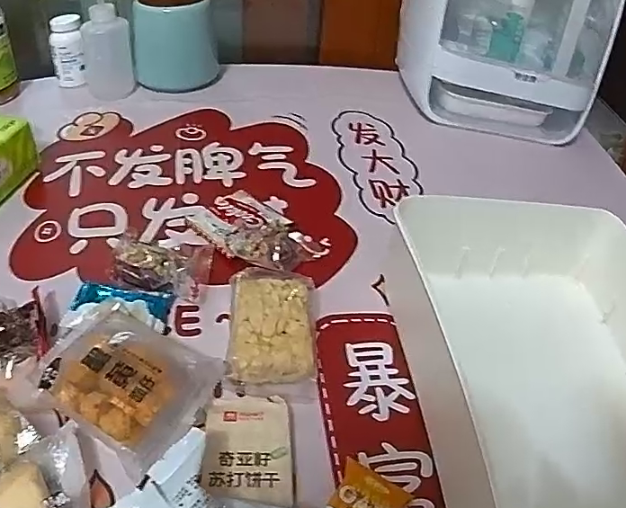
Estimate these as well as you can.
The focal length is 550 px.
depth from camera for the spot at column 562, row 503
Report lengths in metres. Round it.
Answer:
Roughly 0.36 metres.
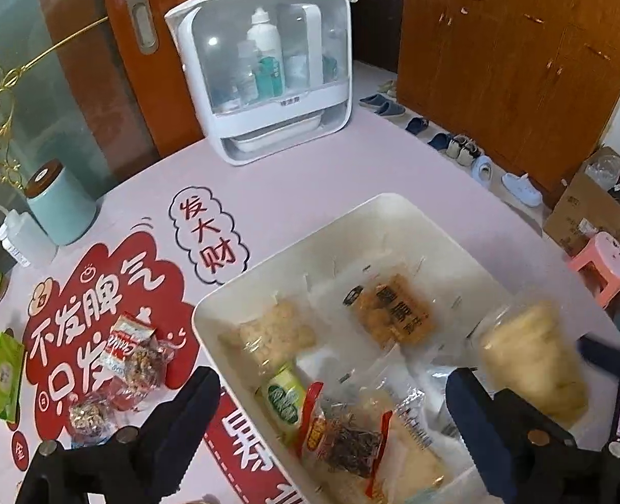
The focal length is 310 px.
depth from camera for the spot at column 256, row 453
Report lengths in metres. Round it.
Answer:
Roughly 0.25 metres.
